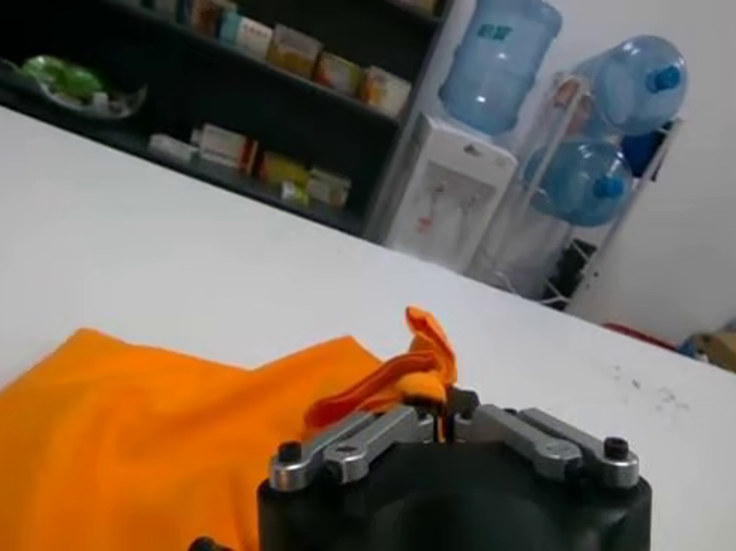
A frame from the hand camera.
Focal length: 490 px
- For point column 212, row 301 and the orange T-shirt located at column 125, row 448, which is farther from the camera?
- Point column 212, row 301
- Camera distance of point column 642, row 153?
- 59.9 inches
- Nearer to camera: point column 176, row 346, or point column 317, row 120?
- Point column 176, row 346
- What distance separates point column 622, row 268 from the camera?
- 79.8 inches
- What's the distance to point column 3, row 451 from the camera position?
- 10.1 inches
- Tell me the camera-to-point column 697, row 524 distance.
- 15.2 inches
